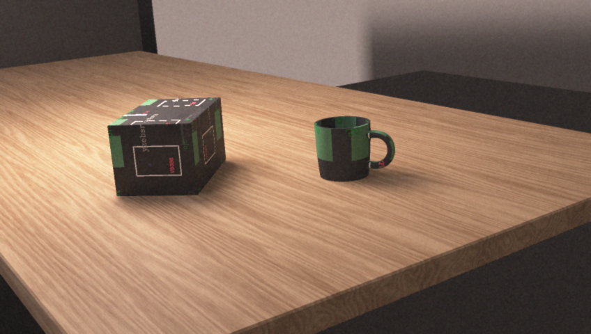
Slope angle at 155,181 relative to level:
90°
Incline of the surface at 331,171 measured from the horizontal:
84°
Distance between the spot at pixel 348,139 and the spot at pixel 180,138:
205 millimeters
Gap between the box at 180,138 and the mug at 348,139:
140 millimeters
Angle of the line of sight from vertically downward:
74°
